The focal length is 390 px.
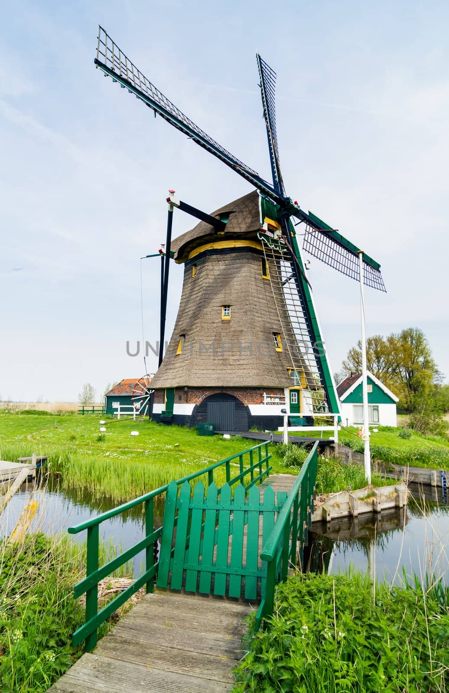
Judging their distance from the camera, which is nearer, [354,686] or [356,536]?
[354,686]

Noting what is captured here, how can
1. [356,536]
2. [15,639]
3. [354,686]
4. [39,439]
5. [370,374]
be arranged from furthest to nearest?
[370,374], [39,439], [356,536], [15,639], [354,686]

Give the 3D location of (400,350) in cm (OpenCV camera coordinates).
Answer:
(1707, 36, 3812)

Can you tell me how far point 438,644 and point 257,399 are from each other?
15.2 meters

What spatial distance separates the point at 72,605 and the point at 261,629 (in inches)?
90.6

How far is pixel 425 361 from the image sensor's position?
37750 millimetres

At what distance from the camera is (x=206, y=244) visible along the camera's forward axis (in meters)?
20.4

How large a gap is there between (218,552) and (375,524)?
6729 mm

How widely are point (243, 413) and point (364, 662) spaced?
15834 mm

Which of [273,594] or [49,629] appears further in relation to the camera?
[49,629]

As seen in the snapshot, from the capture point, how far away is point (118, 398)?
38750mm

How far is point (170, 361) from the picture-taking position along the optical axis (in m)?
20.5

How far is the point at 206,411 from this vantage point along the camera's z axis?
731 inches

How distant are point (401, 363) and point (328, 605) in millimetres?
38982

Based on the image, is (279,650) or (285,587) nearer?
(279,650)

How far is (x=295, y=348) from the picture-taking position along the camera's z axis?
1917 centimetres

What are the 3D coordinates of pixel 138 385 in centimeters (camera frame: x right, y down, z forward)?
(-713, 322, 3262)

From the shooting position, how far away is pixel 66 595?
3939 mm

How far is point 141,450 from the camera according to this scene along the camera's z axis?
14.2 metres

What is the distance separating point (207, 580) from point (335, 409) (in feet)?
39.5

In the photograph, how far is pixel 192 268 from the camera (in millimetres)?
21453

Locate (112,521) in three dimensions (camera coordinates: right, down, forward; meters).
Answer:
(-2.47, 3.88, 8.72)

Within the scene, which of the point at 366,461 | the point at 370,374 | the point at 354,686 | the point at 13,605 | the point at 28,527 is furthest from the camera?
the point at 370,374
